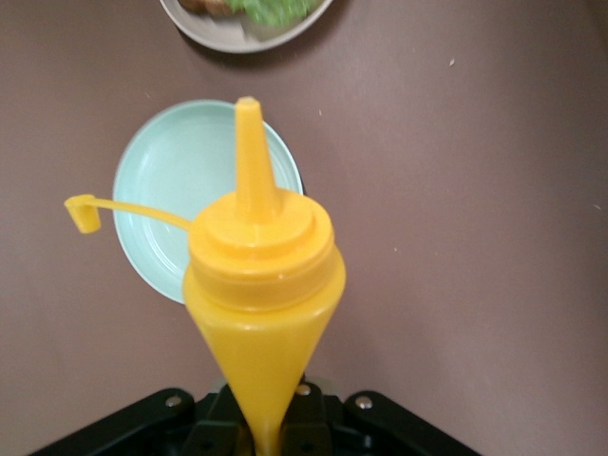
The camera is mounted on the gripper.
(1) What's the z-distance of the point at (x=355, y=332) from the camera? No need to be exact.
Solution: ~36 cm.
(2) Give the depth of the yellow squeeze bottle at (x=258, y=295) relative to the camera. No need to be exact.
Solution: ~9 cm.
(3) Which is farther away in this picture, the point at (x=533, y=143) or the point at (x=152, y=428)?
Solution: The point at (x=533, y=143).
(4) Under 100 cm from the camera, the point at (x=66, y=348)?
Solution: Yes.
(5) Depth estimate for the point at (x=358, y=37), please. No need to be exact.
Solution: ~34 cm.
